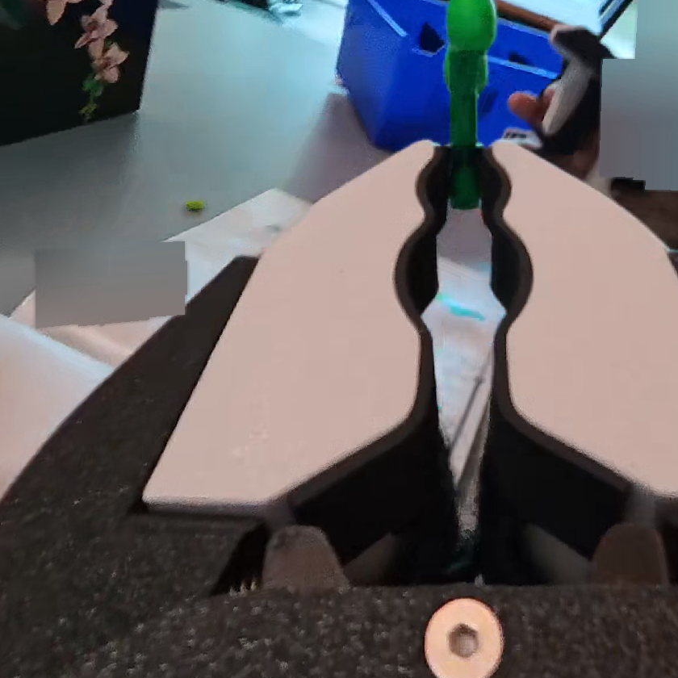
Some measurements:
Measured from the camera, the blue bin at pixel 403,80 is 49.2 cm away.
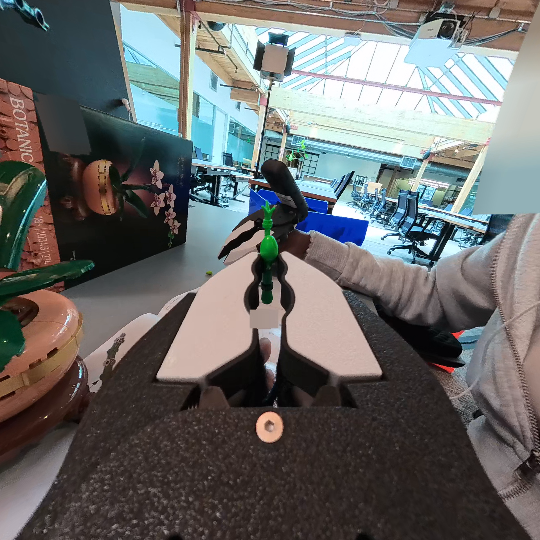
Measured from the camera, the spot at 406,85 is 492.4 cm away.
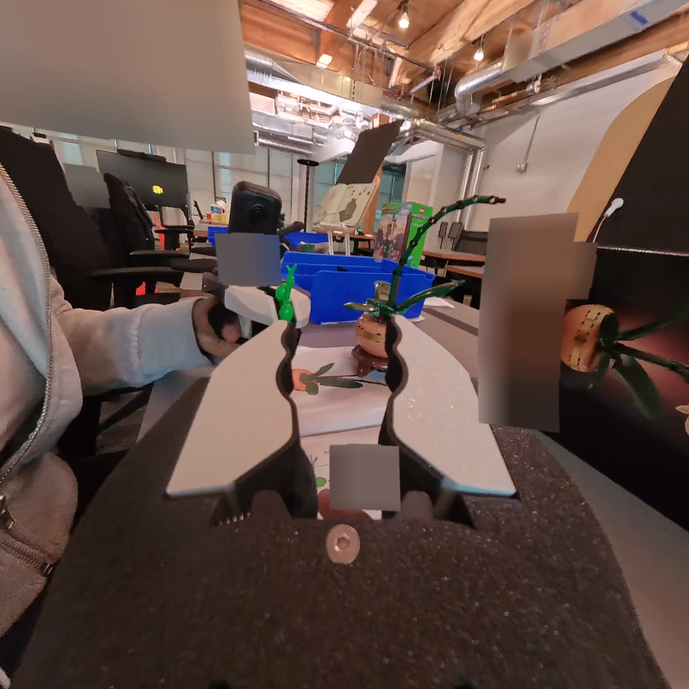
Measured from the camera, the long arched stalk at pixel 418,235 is 33.2 cm away.
